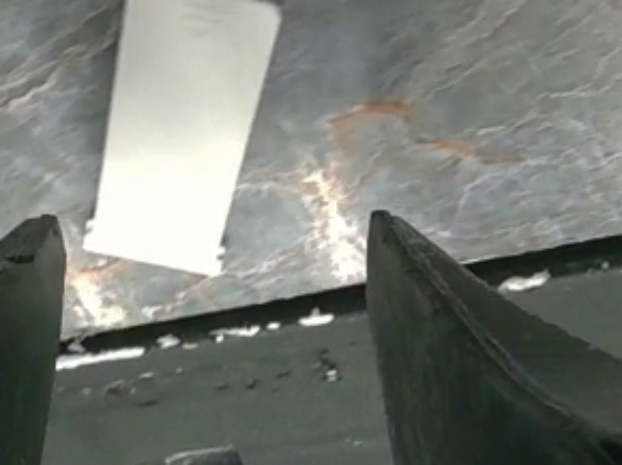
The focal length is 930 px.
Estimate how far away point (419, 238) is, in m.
0.129
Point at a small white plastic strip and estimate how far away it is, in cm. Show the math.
Position in the image: (198, 33)
Opposite edges: (111, 98), (253, 126)
Size in the image = sqrt((253 - 111)^2 + (126 - 98)^2) = 145 px
Actual size ≈ 2.4 cm
Depth = focal length * actual size / size in the image = 930 * 2.4 / 145 = 15.4 cm
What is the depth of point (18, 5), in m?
0.150
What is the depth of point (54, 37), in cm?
15.3
